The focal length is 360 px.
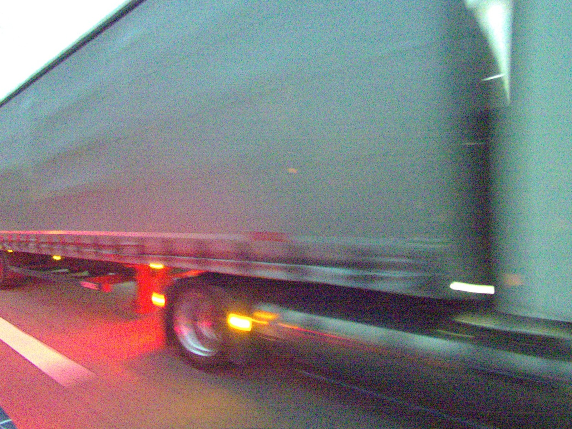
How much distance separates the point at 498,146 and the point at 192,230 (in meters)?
2.36

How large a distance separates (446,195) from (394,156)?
38cm

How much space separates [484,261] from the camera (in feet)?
6.55

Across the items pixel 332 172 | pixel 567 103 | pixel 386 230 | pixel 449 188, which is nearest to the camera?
pixel 567 103

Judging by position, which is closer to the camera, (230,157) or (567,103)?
(567,103)

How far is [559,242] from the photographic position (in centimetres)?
183

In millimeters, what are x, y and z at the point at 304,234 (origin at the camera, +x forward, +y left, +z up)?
(2655, -128, -145)

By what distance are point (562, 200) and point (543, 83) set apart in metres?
0.56

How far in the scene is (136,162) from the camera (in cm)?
390

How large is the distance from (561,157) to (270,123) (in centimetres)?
180

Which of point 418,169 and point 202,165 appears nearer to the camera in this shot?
point 418,169

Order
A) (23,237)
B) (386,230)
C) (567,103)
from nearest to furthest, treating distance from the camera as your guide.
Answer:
(567,103)
(386,230)
(23,237)

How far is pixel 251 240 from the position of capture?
2.95 meters

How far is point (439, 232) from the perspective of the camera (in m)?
2.12

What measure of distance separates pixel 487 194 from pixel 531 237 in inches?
11.3

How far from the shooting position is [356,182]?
7.95 ft

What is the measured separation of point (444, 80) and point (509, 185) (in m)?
0.67

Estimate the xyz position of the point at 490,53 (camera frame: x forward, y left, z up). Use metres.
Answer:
(1.92, -1.05, 0.81)

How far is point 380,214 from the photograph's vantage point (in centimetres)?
233

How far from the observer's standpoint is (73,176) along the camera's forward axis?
15.9 ft

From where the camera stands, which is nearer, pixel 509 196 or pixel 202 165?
pixel 509 196

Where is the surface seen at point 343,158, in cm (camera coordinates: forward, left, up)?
(248, -38, 37)

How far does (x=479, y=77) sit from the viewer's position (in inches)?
76.5
